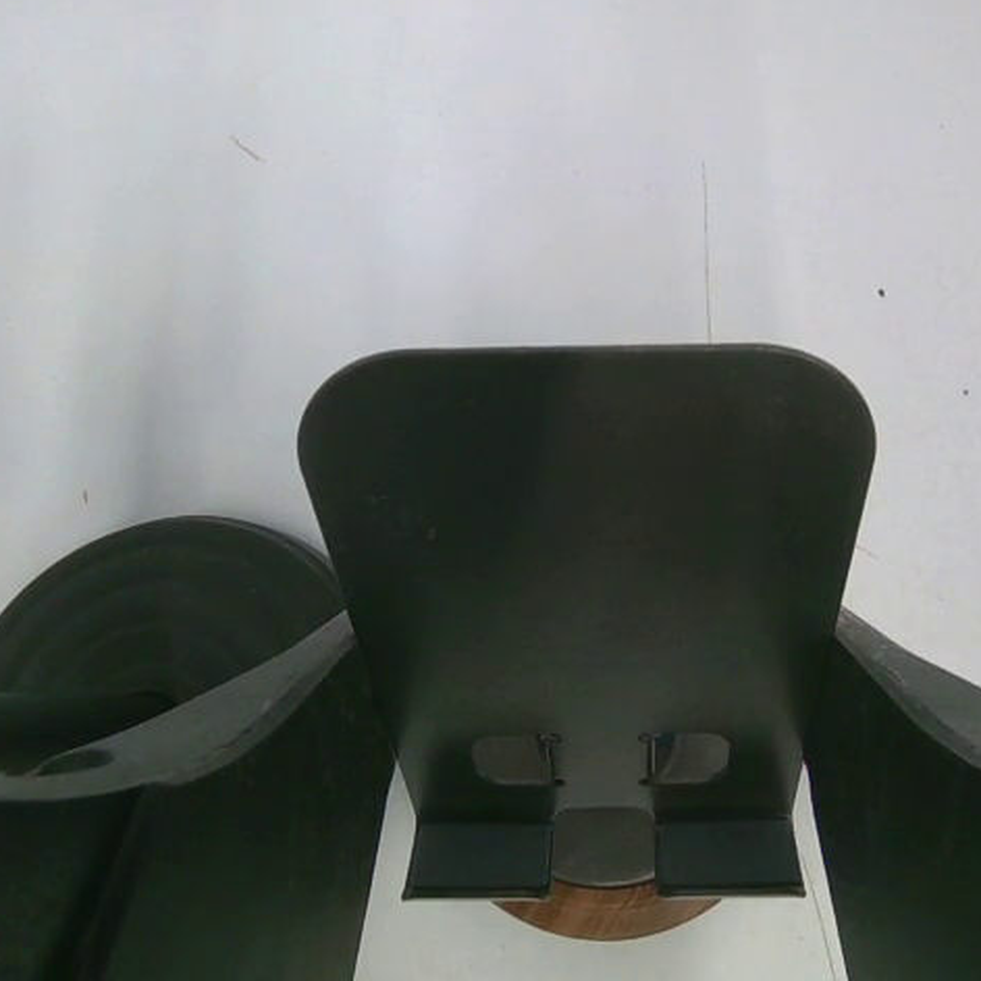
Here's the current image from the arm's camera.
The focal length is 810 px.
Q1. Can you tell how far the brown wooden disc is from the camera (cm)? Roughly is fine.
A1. Roughly 19 centimeters from the viewpoint.

